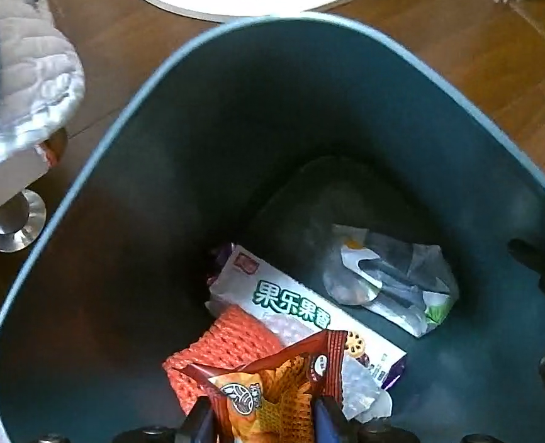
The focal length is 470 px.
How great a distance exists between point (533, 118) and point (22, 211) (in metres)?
0.68

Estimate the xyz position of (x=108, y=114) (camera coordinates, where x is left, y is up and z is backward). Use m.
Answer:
(0.184, 0.126, -0.515)

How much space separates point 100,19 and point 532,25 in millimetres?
704

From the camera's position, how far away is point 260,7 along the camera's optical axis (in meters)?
0.59

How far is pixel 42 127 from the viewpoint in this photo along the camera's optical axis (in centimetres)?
21.2

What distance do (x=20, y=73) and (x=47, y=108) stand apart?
24 mm

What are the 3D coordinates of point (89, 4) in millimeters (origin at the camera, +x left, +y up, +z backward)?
(244, 306, -574)

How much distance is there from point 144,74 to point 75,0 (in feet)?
0.59

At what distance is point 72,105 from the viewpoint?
226 millimetres

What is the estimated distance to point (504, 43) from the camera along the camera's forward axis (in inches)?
26.58

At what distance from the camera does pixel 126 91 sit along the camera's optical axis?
1.740 ft

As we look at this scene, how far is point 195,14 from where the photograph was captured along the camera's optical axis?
58.2 centimetres

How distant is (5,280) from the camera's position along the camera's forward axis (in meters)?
0.43

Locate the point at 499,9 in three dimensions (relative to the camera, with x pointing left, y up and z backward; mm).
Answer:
(-388, 385, -711)

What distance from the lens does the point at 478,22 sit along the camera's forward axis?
68.0cm

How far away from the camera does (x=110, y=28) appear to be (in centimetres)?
56.3
